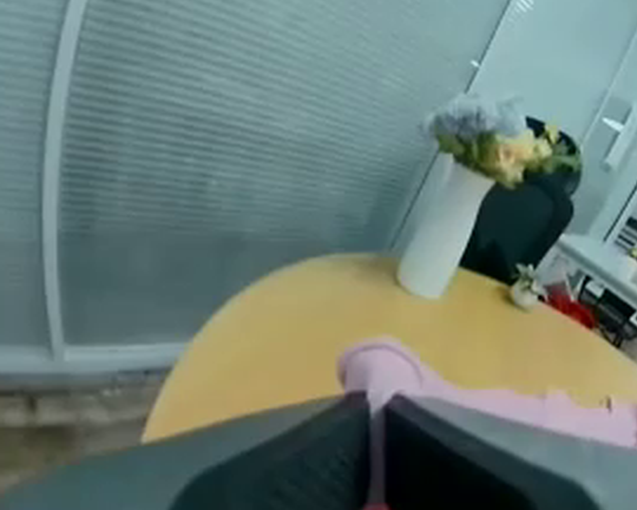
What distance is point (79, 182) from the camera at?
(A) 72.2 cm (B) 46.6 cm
(A)
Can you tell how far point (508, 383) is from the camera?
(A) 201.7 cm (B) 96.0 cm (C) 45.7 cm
(C)
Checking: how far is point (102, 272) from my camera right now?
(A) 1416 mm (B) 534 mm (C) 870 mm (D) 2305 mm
(C)
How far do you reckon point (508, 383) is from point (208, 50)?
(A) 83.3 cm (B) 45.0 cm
(A)
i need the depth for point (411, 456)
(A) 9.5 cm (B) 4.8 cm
(A)
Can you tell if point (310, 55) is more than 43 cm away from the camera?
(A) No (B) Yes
(B)
